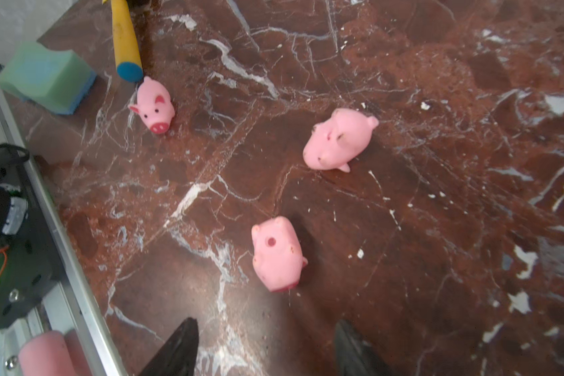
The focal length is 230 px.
Sliding the green sponge straight sideways in the image until it meets the pig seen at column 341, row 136, which direction would it travel: left or right? Answer: right
In a left-right flipped copy of this picture, which side would the pig be on relative to the green sponge, left or right? Answer: left
Were the two exactly the same model, which would appear tinier in this gripper's view, the green sponge or the marble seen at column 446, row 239? Answer: the green sponge
Ranking the objects by how close they appear to the image's bottom edge, closest first, does the pig rank above the marble? Answer: no
If the photo is revealed on screen with a downward wipe, which of the pig or the green sponge shows up first? Answer: the green sponge
Is there more horizontal room between the marble and the left edge of the photo than between it and the right edge? Answer: yes
